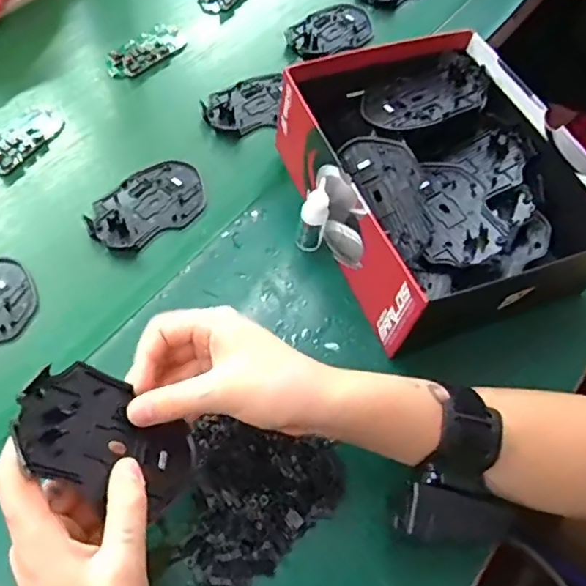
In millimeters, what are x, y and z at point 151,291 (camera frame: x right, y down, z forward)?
(-116, -2, 450)

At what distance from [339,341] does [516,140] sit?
0.784ft

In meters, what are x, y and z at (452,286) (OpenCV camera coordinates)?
(0.123, -0.005, 0.449)

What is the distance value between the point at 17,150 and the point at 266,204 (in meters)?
0.242

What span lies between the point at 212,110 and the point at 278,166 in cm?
9.9

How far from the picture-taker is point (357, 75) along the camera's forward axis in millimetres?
518

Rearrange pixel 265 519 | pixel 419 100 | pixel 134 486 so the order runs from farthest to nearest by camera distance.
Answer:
pixel 419 100 > pixel 265 519 > pixel 134 486

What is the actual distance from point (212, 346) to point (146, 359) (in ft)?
0.133

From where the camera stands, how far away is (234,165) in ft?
1.760

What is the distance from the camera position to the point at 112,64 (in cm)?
58.4

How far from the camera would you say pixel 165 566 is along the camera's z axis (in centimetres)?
34.5

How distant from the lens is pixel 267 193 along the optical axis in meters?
0.515

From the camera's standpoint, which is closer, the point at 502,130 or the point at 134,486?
the point at 134,486

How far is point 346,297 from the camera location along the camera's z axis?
46.6 centimetres

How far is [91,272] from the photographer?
0.452 m

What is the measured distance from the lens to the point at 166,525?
1.185 ft

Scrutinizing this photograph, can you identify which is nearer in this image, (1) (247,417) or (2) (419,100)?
(1) (247,417)

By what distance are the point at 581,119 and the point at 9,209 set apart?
145.9cm

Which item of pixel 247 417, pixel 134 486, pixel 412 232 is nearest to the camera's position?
pixel 134 486

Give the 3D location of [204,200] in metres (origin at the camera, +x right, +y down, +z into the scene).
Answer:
(-0.082, -0.085, 0.505)

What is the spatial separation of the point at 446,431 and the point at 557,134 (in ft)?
0.908

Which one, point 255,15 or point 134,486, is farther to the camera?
point 255,15

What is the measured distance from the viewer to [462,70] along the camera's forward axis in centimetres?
51.7
